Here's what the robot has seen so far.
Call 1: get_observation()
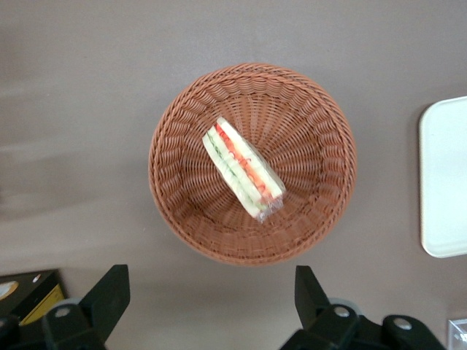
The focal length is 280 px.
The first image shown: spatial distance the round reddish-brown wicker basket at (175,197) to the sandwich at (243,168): 134 mm
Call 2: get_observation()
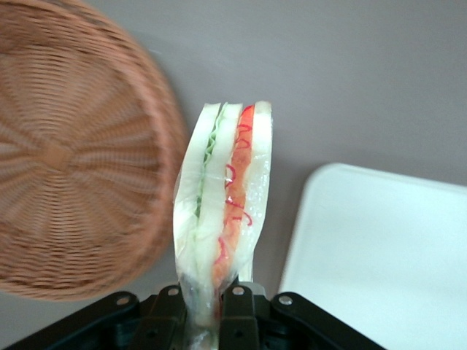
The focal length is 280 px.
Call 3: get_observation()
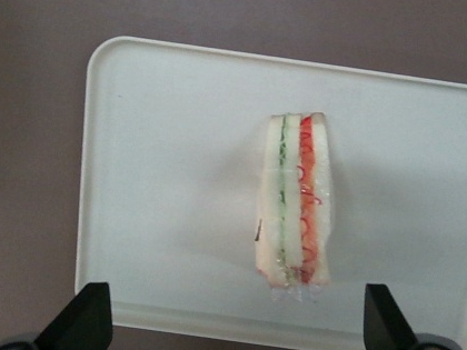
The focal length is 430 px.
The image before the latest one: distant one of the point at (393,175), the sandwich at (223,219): The point at (393,175)
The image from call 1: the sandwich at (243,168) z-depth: 354 mm
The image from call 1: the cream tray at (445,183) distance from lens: 460 mm
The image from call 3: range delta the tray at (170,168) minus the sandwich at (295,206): 60 mm
